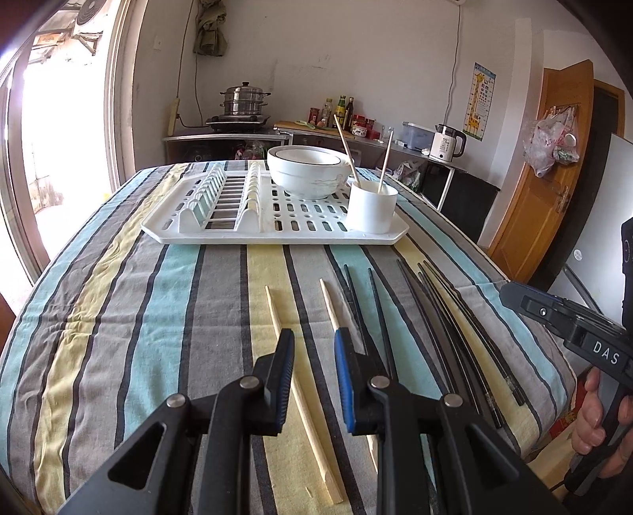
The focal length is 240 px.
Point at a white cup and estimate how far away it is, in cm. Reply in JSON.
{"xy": [370, 210], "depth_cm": 31.1}
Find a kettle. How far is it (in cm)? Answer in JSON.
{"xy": [445, 140], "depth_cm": 111.5}
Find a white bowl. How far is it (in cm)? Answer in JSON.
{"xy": [308, 172], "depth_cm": 34.6}
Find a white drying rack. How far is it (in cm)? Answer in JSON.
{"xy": [218, 206], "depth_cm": 35.2}
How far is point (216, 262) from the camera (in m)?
0.255
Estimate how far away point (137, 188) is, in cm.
40.6
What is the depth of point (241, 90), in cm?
104.5
